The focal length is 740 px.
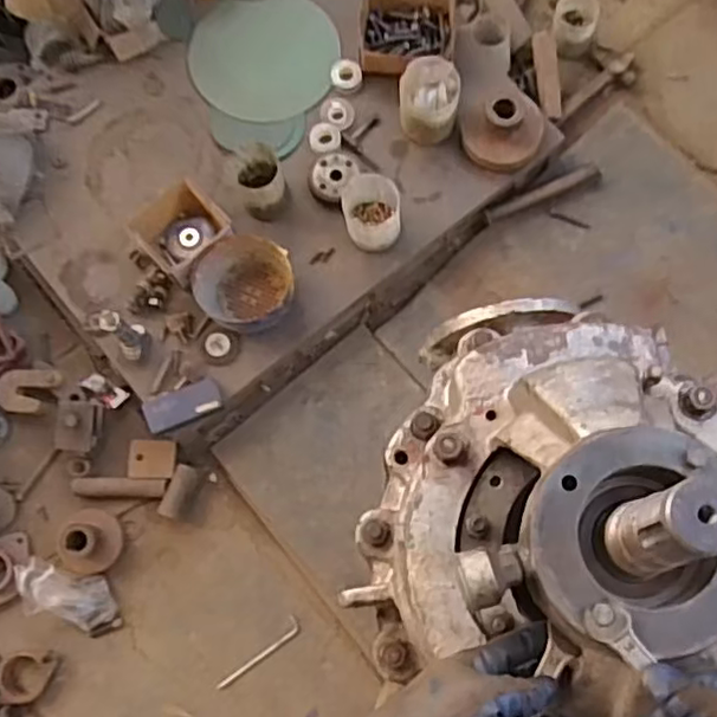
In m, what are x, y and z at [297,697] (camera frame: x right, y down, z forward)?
(-0.111, 0.608, 1.282)

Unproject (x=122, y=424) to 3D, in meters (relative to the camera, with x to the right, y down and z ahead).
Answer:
(-0.454, 0.132, 1.483)

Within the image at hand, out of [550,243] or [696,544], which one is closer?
[696,544]

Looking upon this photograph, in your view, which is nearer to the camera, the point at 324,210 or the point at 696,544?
the point at 696,544

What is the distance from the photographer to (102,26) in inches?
62.31

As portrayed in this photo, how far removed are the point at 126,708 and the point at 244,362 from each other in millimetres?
656

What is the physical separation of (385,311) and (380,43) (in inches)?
20.90

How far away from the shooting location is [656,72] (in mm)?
1592

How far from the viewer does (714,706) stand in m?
0.395

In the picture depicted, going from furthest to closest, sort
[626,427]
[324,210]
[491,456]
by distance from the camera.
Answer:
[324,210], [491,456], [626,427]

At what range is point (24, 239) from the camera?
151.8 cm

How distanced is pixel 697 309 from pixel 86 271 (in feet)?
3.871

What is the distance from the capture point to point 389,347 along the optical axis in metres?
1.465

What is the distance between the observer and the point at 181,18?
1608 mm

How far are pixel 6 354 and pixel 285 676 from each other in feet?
2.638

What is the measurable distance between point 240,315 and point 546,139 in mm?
678

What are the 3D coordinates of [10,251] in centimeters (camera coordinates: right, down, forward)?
(-65.7, -19.5, 152.1)

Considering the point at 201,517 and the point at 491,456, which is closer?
the point at 491,456

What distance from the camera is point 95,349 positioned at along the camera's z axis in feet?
4.917

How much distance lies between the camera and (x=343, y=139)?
59.35 inches

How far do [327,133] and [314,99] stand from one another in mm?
82

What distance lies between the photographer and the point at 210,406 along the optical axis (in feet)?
4.491

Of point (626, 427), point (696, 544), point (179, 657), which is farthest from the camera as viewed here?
point (179, 657)
